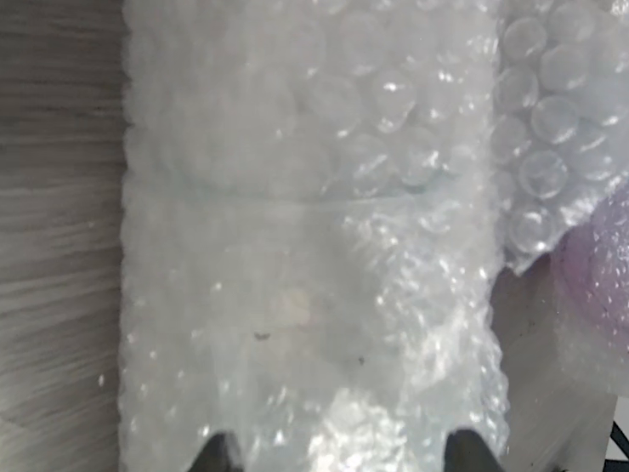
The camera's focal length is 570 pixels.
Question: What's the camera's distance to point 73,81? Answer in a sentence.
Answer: I'd estimate 12.2 centimeters.

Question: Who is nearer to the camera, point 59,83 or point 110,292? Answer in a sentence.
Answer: I'd say point 59,83.

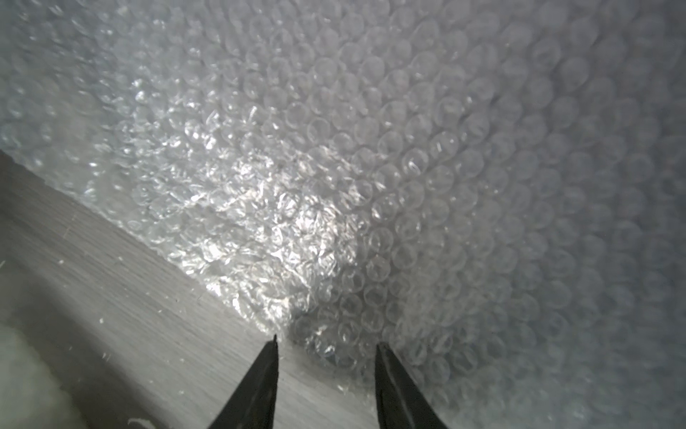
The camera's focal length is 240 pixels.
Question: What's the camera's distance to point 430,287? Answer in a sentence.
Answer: I'd estimate 9.3 centimeters.

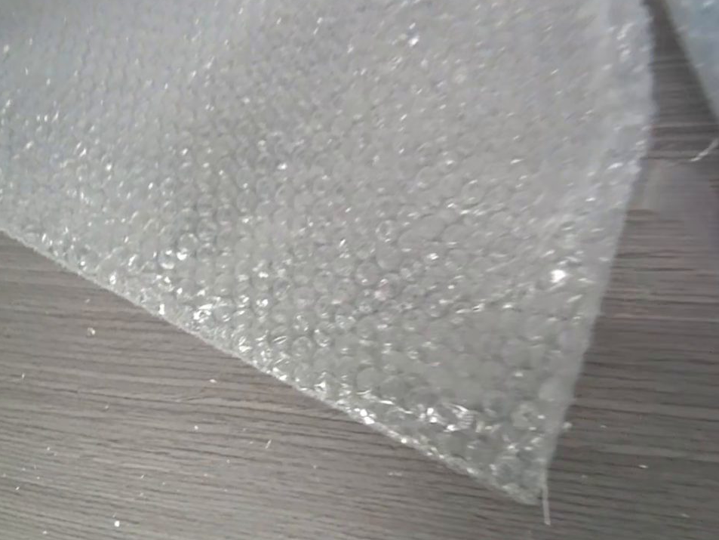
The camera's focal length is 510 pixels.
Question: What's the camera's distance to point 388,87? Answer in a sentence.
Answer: I'd estimate 22.1 centimeters.

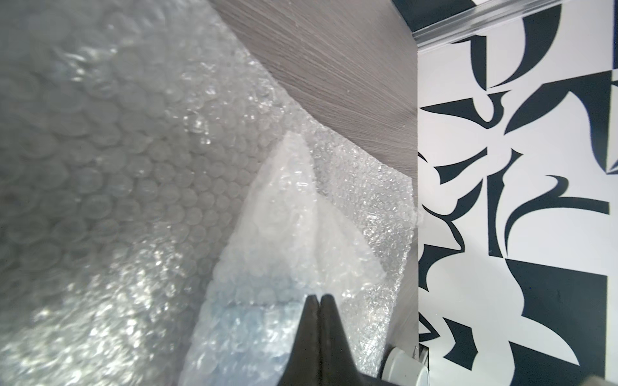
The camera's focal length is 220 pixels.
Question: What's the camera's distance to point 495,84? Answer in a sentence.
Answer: I'd estimate 44.9 centimeters.

